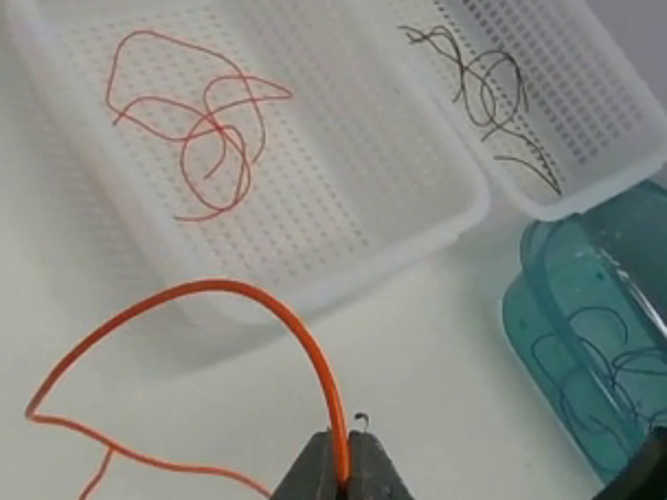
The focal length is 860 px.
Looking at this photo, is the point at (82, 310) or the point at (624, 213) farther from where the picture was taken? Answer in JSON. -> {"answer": "point at (624, 213)"}
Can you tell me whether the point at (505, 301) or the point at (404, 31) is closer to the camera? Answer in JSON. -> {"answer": "point at (505, 301)"}
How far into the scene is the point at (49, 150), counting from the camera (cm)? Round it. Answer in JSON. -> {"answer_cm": 64}
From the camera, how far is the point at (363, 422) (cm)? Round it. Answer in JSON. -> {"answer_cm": 63}
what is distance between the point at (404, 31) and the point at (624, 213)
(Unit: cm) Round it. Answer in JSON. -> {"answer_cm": 29}
